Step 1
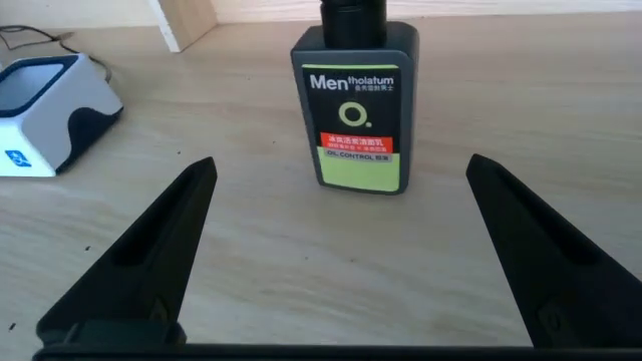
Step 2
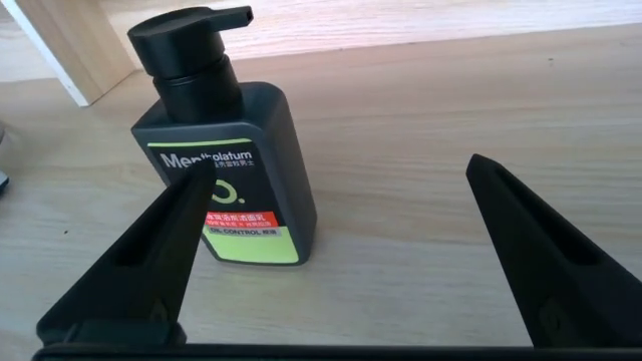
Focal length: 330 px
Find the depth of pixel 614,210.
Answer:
7.1 inches
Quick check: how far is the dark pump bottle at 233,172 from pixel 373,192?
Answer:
4.3 inches
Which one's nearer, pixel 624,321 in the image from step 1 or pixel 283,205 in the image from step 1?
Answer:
Pixel 624,321 in the image from step 1
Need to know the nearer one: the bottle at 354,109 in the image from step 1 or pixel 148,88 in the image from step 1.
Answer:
The bottle at 354,109 in the image from step 1
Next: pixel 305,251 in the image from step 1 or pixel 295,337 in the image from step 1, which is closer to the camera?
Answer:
Pixel 295,337 in the image from step 1
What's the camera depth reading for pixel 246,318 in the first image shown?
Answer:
6.9 inches
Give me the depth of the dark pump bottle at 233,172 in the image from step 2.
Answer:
5.8 inches
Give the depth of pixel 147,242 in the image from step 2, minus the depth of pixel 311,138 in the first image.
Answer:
-4.7 inches
